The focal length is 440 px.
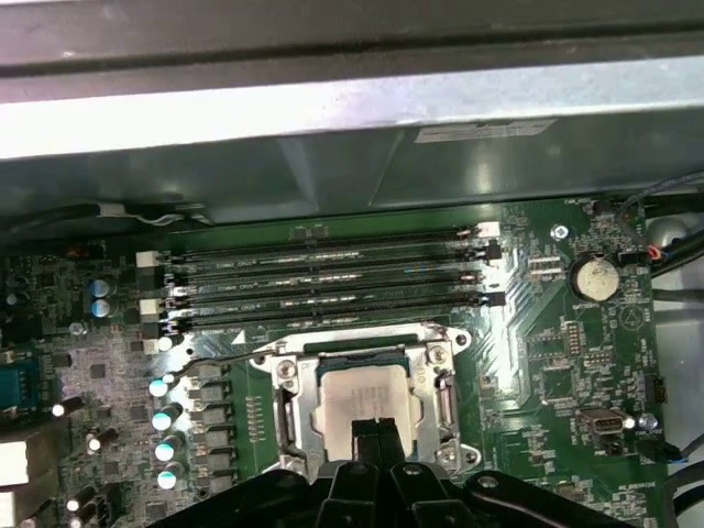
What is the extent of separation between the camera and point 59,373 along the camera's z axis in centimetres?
19.9

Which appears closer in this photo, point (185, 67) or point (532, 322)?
point (185, 67)

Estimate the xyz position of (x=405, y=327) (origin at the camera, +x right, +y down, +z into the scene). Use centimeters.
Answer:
(2.6, 2.7, 20.3)

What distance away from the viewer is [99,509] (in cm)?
18.9

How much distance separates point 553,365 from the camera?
0.679ft

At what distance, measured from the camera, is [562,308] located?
20.7 cm

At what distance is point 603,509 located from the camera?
0.681 feet

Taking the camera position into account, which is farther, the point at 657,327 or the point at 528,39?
the point at 657,327

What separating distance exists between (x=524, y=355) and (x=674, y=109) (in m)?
0.166

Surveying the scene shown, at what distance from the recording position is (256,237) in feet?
0.663

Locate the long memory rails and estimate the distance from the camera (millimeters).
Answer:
[330, 276], 202 millimeters

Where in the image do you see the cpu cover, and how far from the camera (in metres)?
(446, 398), 0.198 metres

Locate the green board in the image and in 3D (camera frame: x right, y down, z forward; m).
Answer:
(572,364), at (0.107, 0.046, 0.207)

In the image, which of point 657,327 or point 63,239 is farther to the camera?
point 657,327

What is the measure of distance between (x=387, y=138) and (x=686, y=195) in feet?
0.688

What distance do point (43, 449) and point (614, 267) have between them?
0.265 meters

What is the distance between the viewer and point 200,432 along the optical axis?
20.0 cm

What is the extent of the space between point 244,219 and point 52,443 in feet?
0.422

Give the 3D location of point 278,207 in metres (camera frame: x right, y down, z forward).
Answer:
(-0.029, -0.025, 0.176)

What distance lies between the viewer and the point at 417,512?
3.52 inches
